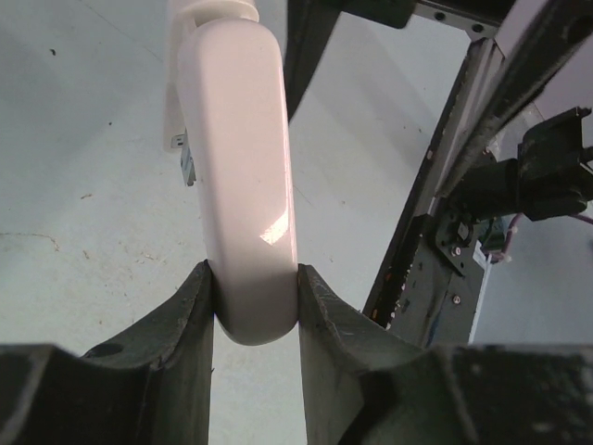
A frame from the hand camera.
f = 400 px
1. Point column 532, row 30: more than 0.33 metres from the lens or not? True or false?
False
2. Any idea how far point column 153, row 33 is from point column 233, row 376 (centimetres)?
About 26.1 centimetres apart.
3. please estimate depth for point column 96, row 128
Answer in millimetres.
Its depth is about 253 millimetres.
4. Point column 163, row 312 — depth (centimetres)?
Roughly 9.3 centimetres.
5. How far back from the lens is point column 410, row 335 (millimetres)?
Approximately 406 millimetres.
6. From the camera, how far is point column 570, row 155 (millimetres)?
About 389 millimetres from the camera.
